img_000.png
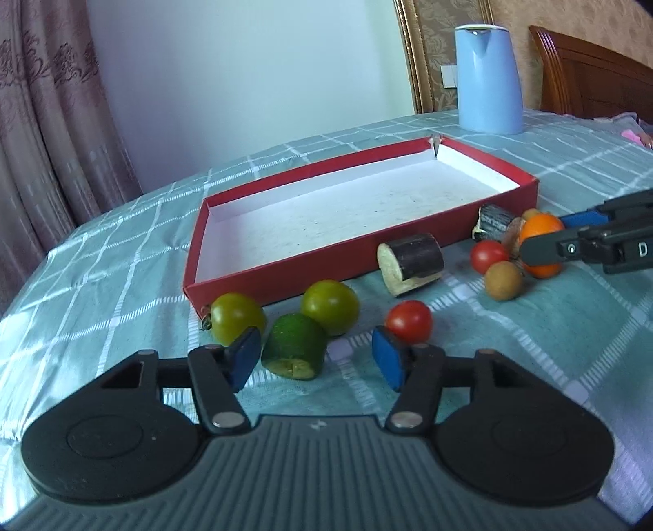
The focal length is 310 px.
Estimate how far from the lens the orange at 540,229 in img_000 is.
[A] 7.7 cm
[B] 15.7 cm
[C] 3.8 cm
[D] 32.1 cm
B
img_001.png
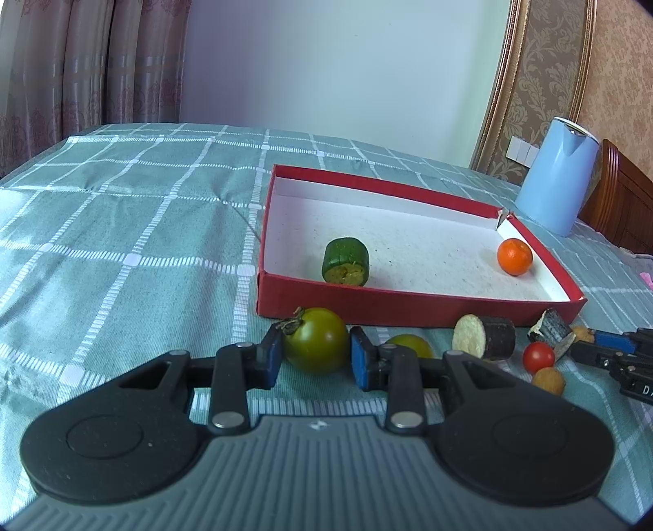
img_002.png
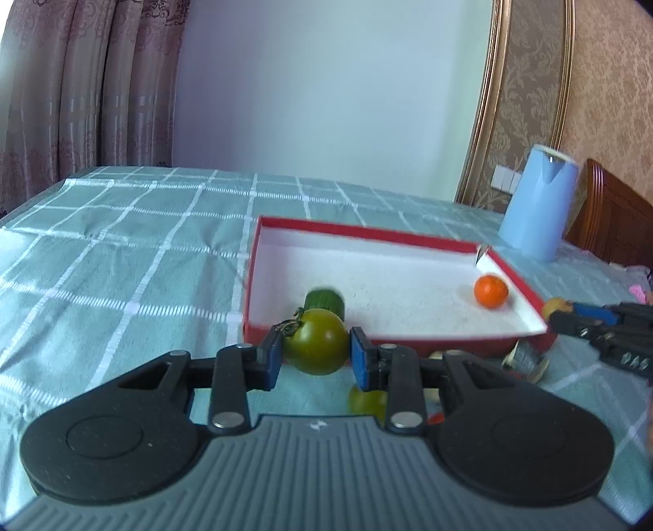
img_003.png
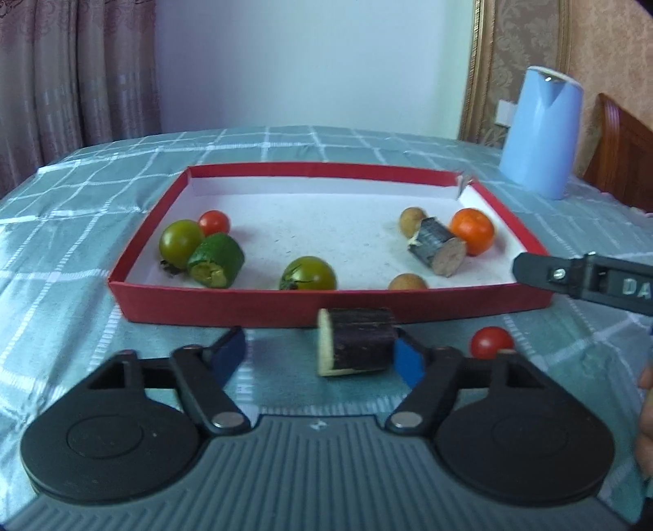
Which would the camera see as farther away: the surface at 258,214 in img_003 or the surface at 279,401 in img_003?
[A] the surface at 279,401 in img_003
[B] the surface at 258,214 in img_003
B
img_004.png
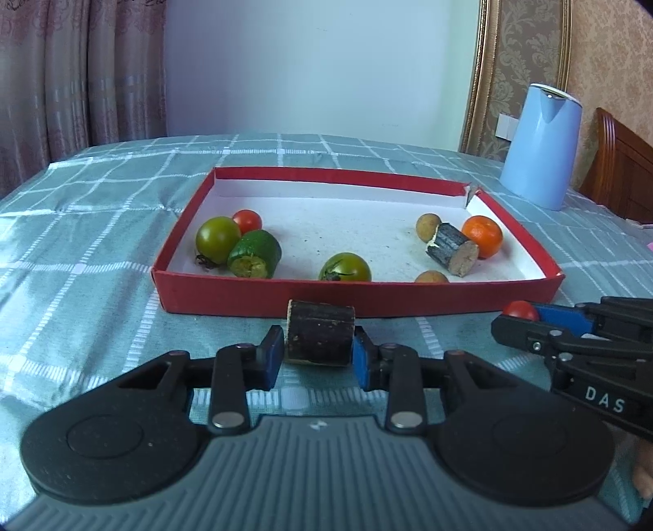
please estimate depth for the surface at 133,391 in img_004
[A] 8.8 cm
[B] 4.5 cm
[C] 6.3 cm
C
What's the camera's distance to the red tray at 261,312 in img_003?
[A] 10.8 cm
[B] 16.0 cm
B
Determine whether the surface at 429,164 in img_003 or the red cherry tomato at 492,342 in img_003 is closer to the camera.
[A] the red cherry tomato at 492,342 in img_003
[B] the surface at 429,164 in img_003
A
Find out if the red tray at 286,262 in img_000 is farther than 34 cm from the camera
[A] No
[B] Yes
A
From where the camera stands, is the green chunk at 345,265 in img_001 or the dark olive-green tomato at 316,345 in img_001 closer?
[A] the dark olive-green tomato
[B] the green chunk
A
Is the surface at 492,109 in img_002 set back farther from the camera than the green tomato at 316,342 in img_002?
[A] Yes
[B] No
A
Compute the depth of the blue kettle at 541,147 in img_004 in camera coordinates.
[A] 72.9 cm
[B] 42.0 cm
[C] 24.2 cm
B
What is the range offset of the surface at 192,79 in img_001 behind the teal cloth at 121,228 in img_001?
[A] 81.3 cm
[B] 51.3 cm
A
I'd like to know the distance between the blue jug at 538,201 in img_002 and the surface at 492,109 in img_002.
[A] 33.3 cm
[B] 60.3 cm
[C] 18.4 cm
B
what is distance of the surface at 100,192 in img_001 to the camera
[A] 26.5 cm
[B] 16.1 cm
A
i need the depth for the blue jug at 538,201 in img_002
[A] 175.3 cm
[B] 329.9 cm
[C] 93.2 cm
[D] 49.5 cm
D
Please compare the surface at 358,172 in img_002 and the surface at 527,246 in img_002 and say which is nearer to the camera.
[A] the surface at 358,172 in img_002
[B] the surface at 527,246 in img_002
B
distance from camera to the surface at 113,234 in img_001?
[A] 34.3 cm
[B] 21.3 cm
B
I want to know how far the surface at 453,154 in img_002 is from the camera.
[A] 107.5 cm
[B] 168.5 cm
A
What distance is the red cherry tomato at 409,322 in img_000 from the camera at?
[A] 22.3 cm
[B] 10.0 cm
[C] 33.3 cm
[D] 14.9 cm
D
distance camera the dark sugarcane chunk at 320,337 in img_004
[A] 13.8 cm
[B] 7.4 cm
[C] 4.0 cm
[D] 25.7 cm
A
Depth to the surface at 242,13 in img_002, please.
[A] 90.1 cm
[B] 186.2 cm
A
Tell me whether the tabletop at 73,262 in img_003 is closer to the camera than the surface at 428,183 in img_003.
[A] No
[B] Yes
B
